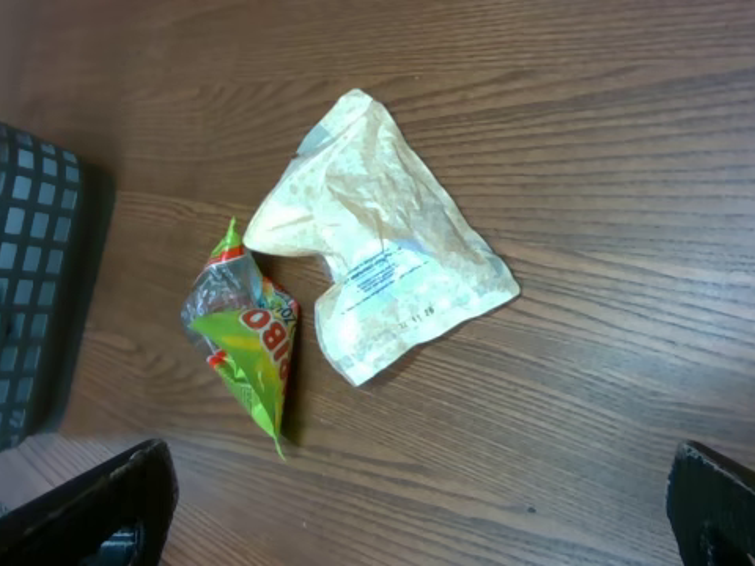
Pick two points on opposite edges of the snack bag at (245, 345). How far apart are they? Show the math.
True size: about 8.3 cm
Endpoints: (216, 368), (297, 307)
Size in pixels = sqrt((297 - 216)^2 + (368 - 307)^2) = 101 px
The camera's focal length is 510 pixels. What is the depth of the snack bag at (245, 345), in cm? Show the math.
Distance = focal length * true size / size in pixels = 510 * 8.3 / 101 = 41.9 cm
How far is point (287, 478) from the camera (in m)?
0.41
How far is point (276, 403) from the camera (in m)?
0.40
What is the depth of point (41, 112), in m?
0.74
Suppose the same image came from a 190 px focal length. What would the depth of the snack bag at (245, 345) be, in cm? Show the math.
Distance = focal length * true size / size in pixels = 190 * 8.3 / 101 = 15.6 cm
